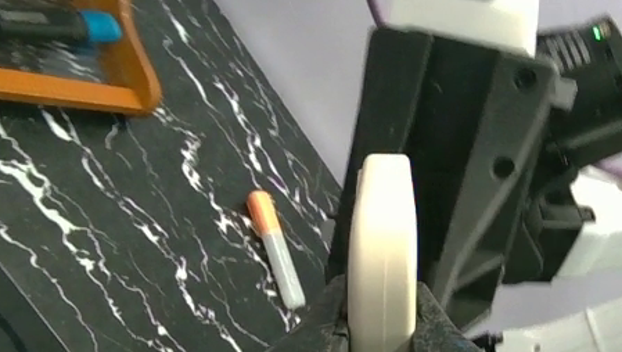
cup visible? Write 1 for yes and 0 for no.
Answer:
0
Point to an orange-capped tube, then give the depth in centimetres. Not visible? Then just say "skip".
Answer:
(272,247), 58 cm
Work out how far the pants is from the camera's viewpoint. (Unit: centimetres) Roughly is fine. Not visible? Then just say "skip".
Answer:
skip
